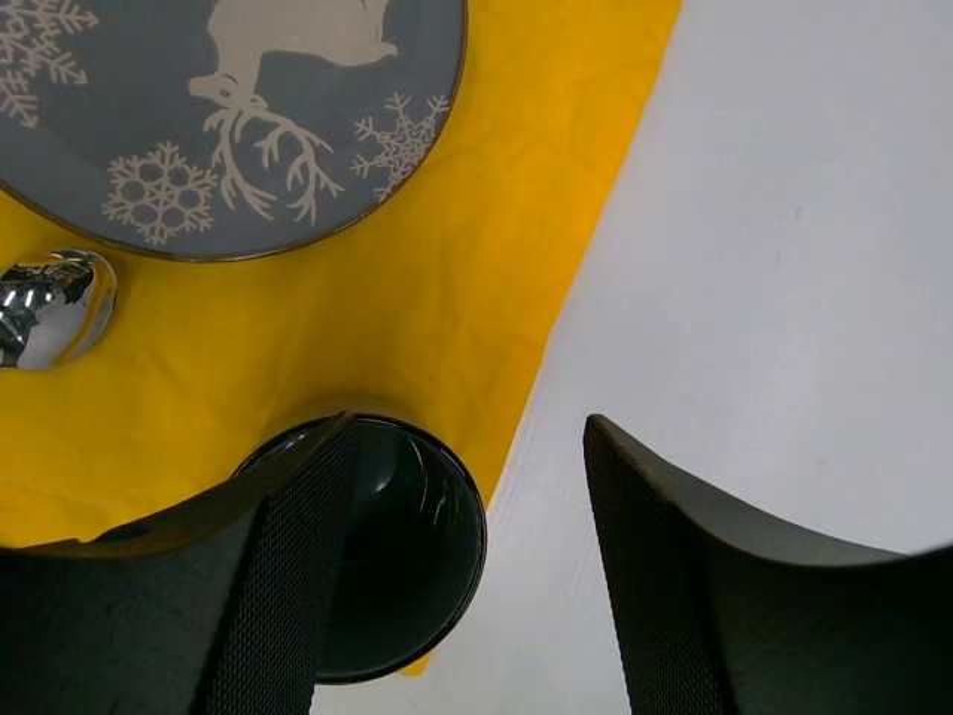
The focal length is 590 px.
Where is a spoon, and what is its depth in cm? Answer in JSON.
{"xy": [57, 294], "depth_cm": 21.5}
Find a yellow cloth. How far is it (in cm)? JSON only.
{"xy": [422, 309], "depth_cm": 27.1}
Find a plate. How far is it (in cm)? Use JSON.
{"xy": [186, 130], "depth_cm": 23.8}
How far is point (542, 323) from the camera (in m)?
0.286
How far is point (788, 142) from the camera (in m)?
0.314
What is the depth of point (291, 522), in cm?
9.7
